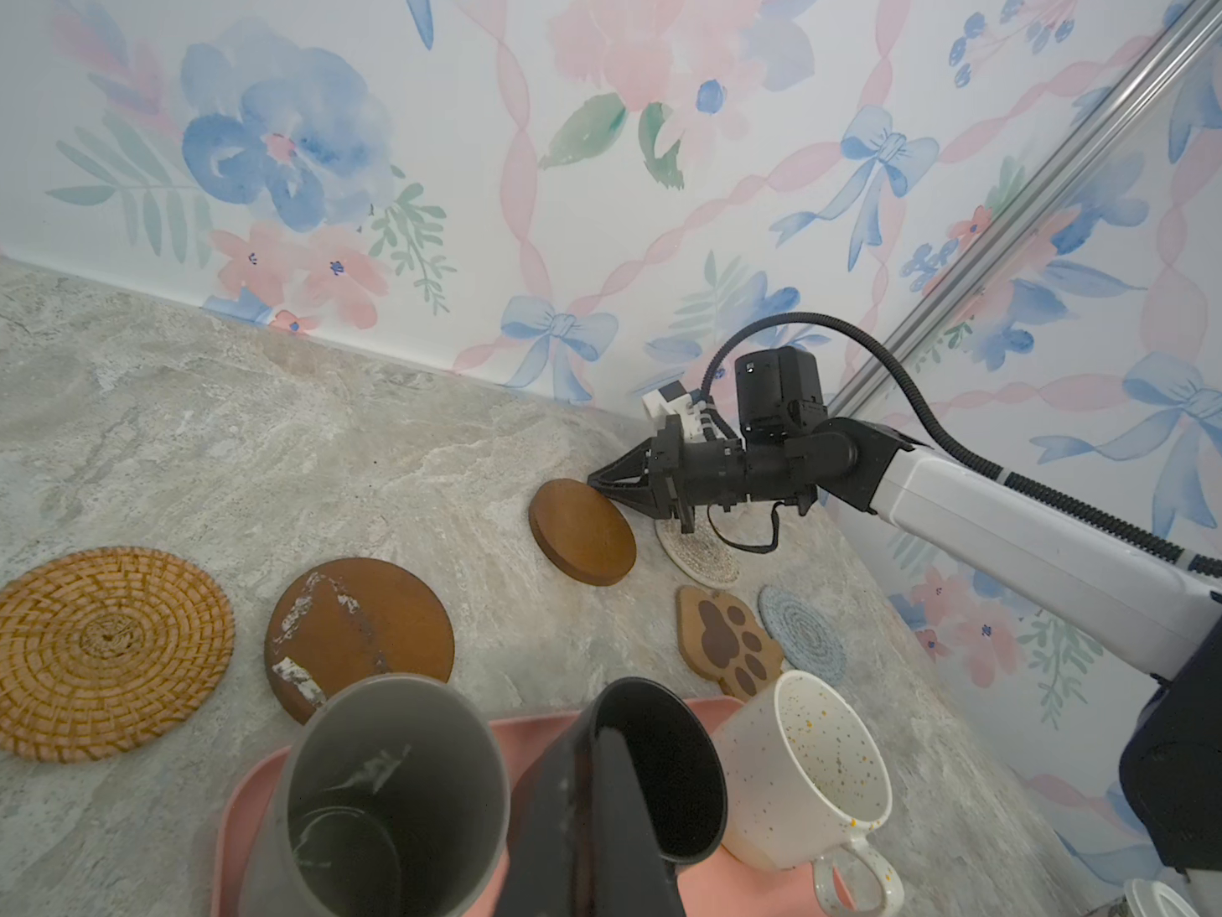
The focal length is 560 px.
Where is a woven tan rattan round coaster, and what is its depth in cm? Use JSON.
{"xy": [93, 654], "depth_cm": 27.2}
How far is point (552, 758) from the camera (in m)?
0.090
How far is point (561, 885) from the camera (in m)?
0.065
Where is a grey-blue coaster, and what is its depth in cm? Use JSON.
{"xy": [797, 626], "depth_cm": 58.8}
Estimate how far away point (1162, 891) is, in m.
0.460
